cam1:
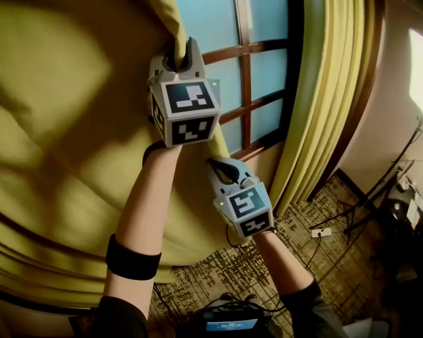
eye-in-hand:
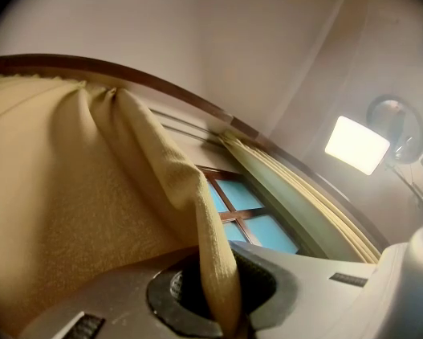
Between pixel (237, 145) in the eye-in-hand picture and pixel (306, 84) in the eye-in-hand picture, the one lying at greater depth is pixel (306, 84) in the eye-in-hand picture.
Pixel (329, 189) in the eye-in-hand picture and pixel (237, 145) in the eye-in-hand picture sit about 29.0 in from each other.
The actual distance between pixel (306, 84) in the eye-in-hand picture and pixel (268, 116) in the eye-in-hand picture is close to 33.4 in.
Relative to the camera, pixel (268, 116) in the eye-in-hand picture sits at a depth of 63.3 in.
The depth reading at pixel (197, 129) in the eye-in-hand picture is 35.1 in.
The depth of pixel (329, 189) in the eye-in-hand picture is 24.5 in.
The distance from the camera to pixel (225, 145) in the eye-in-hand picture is 33.8 in.
